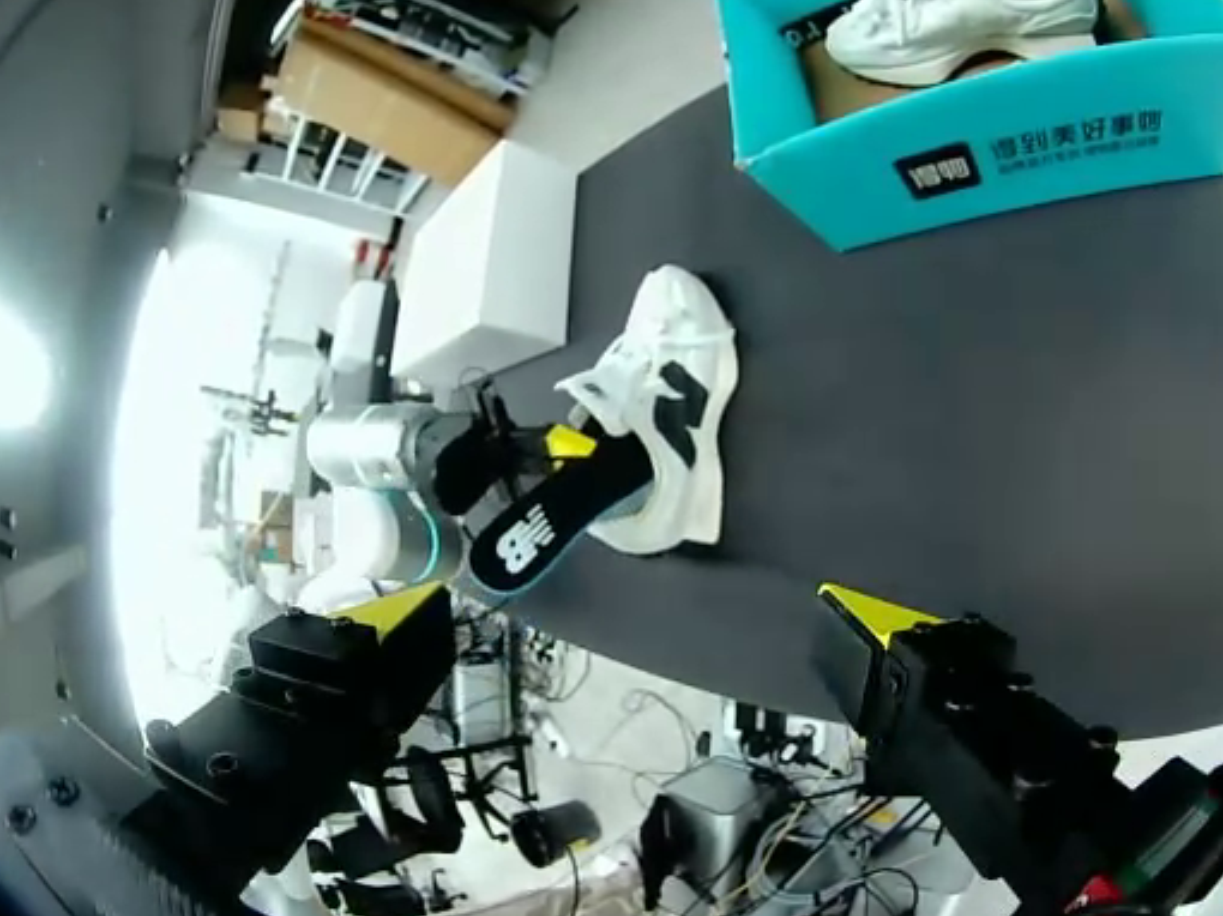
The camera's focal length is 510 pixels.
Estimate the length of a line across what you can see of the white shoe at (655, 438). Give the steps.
Actual size ~ 25.3 cm
Edge pixels: (636, 295), (670, 547)
Size in the image = sqrt((670 - 636)**2 + (547 - 295)**2) = 254 px
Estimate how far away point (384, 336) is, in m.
1.699
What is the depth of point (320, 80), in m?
2.333
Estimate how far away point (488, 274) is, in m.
0.622
